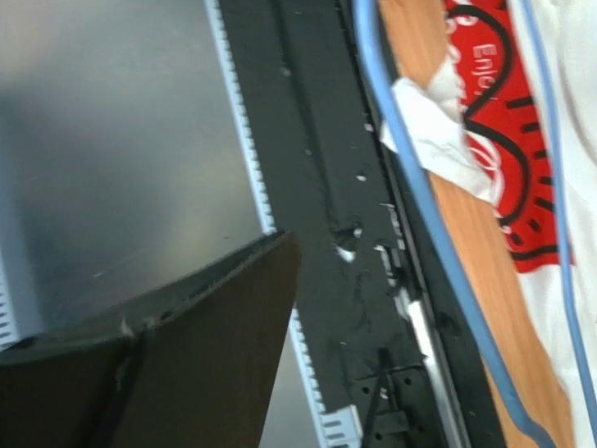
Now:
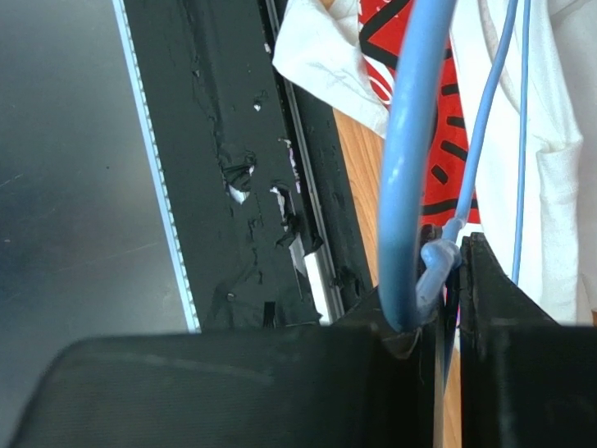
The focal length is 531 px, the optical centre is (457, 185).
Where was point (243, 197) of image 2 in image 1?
[350, 256]
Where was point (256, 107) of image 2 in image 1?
[360, 177]
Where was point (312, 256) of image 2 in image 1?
[416, 304]
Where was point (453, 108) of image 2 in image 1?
[543, 170]
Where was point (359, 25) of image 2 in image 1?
[461, 106]
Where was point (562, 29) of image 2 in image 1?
out of view
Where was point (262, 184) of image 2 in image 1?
[368, 243]
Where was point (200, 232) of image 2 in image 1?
[312, 289]
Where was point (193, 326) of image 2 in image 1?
[307, 375]
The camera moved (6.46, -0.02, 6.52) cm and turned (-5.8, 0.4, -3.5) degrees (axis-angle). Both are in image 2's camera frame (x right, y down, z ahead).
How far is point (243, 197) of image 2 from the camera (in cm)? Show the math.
In image 1: (350, 256)
Lens distortion: small
Corrected for the turn = (350, 256) rotated by (5.8, -0.4, 3.5) degrees = (345, 195)
Parallax in x = 345 − 243 = 102 px
Pixels from centre = 345 − 457 = -112 px
Depth = (focal length × move right − pixels from centre × move ahead) / parallax = (531 × 6.46 − (-112) × 6.52) / 102 = (3430.26 − (-730.24)) / 102 = 4160.5 / 102 = 40.8 cm
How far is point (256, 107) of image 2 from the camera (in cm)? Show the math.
In image 1: (360, 177)
Lens distortion: small
Corrected for the turn = (360, 177) rotated by (5.8, -0.4, 3.5) degrees = (358, 117)
Parallax in x = 358 − 256 = 102 px
Pixels from centre = 358 − 457 = -99 px
Depth = (focal length × move right − pixels from centre × move ahead) / parallax = (531 × 6.46 − (-99) × 6.52) / 102 = (3430.26 − (-645.48)) / 102 = 4075.74 / 102 = 40.0 cm
